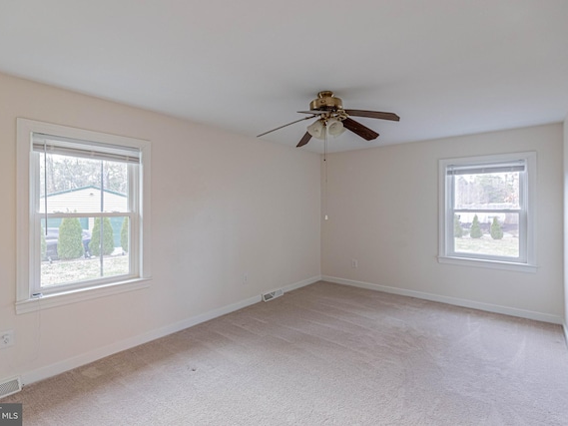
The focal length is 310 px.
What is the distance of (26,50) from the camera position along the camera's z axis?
6.17ft

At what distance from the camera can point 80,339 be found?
2623 mm

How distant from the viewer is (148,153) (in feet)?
10.1

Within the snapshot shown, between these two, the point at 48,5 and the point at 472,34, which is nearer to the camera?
the point at 48,5

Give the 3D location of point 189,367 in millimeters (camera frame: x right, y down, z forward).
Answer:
(-803, 1306, 2606)

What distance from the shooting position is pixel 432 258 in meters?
4.55

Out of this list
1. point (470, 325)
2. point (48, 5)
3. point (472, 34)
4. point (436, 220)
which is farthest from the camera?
point (436, 220)

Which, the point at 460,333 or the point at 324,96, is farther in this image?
the point at 460,333

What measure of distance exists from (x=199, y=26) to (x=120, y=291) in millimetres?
2405

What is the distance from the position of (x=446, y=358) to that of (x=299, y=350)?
130cm

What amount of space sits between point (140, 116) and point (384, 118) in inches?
90.1

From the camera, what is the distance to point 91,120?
2682 millimetres

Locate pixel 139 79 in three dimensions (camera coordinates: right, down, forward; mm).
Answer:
(-1105, -1019, 2341)

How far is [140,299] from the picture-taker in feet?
10.0

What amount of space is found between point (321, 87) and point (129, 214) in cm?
216

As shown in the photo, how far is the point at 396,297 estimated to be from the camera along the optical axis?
466cm

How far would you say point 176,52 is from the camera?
6.40ft

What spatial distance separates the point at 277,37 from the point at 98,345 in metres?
2.89

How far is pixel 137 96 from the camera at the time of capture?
270cm

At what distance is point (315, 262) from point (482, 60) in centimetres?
403

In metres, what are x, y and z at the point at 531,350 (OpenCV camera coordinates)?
(2.30, 1.28, 3.00)

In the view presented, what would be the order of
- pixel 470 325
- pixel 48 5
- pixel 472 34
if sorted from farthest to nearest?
pixel 470 325 → pixel 472 34 → pixel 48 5

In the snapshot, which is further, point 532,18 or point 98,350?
point 98,350
